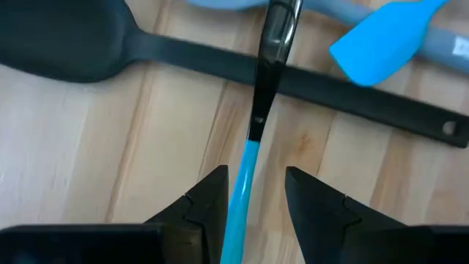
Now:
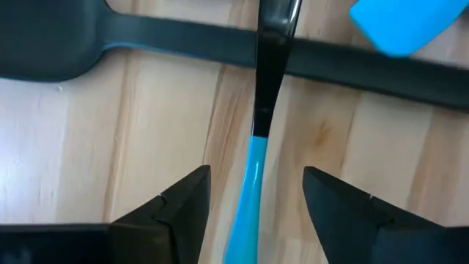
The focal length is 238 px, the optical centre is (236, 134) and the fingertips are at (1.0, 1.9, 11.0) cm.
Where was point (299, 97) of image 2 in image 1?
[286, 112]
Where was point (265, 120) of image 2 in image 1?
[259, 128]
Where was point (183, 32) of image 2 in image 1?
[195, 52]
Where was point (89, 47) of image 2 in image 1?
[117, 56]
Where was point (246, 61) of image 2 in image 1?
[246, 79]
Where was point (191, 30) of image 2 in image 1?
[203, 52]
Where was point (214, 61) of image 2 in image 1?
[219, 77]
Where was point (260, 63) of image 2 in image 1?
[258, 80]
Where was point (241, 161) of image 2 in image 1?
[235, 161]
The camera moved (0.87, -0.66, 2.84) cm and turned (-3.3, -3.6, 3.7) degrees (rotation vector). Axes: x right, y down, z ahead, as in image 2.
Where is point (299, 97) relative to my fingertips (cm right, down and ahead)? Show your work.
Same point in image 1: (286, 112)
Lens distortion: small
With the camera's turn undone = (286, 112) rotated by (3.3, 3.6, -3.7) degrees = (300, 94)
Parallax in y = 94 − 97 = -3 px, too small to triangulate
Depth by eye ≈ 14.6 cm
Right of the camera = (x − centre x) × depth ÷ focal length = (299 − 236) × 14.6 ÷ 238 = 3.9 cm
Down from the camera = (y − centre y) × depth ÷ focal length = (97 − 134) × 14.6 ÷ 238 = -2.3 cm
Offset = (right, down, depth) − fingertips = (3.9, -2.3, 14.6) − (1.0, 1.9, 11.0) = (2.9, -4.2, 3.6) cm
Between the fingers? no
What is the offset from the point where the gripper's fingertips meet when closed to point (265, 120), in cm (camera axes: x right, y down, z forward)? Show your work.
Same point in image 1: (259, 128)
Lens distortion: small
With the camera's turn undone = (259, 128) rotated by (3.3, 3.6, -3.7) degrees = (273, 112)
Parallax in x = 273 − 265 = 8 px, too small to triangulate
Depth by eye ≈ 12.6 cm
Right of the camera = (x − centre x) × depth ÷ focal length = (265 − 236) × 12.6 ÷ 238 = 1.5 cm
Down from the camera = (y − centre y) × depth ÷ focal length = (120 − 134) × 12.6 ÷ 238 = -0.7 cm
Offset = (right, down, depth) − fingertips = (1.5, -0.7, 12.6) − (1.0, 1.9, 11.0) = (0.5, -2.6, 1.6) cm
Between the fingers? no
